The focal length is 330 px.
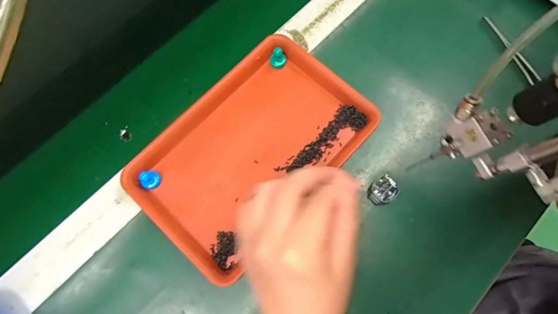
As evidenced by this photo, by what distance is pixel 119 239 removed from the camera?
0.325 meters

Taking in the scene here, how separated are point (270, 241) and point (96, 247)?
206 millimetres

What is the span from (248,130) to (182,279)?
0.163 meters

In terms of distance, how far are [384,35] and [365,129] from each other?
5.41 inches

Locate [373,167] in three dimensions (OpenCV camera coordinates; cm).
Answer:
(10.0, 1.1, 34.4)

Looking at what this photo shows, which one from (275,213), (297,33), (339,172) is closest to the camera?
(275,213)

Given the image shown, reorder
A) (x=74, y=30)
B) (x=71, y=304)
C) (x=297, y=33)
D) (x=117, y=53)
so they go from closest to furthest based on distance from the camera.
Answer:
1. (x=71, y=304)
2. (x=297, y=33)
3. (x=74, y=30)
4. (x=117, y=53)

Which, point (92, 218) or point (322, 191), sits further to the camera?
point (92, 218)

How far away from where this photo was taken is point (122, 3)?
557 mm

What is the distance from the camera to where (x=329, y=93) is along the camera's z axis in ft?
1.193

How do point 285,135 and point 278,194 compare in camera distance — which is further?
point 285,135

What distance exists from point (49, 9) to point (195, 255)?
18.33 inches

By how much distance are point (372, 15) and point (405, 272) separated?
0.412 meters

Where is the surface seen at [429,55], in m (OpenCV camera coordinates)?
(0.182, -0.123, 0.394)

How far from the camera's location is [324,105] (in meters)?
0.362

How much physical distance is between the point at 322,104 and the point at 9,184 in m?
0.345

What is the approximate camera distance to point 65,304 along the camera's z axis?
0.309 meters

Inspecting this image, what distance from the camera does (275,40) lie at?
14.36 inches

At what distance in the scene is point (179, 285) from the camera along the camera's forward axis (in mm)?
311

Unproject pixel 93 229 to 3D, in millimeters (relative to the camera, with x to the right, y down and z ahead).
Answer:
(-187, 73, 328)

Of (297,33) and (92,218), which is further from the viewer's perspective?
(297,33)

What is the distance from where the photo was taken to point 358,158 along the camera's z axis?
0.347 meters

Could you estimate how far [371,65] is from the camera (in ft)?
1.277
